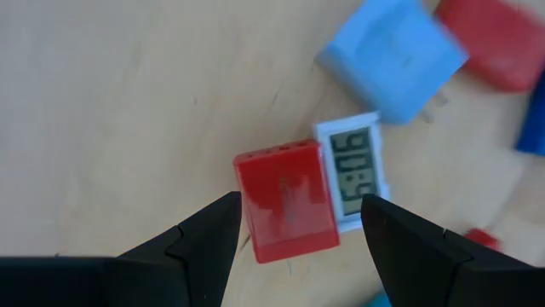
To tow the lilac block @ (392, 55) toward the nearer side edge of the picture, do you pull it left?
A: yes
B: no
B
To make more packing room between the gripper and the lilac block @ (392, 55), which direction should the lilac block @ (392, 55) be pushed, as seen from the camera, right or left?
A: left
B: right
B
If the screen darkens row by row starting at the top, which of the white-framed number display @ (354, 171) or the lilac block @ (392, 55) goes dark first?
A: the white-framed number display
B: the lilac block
B
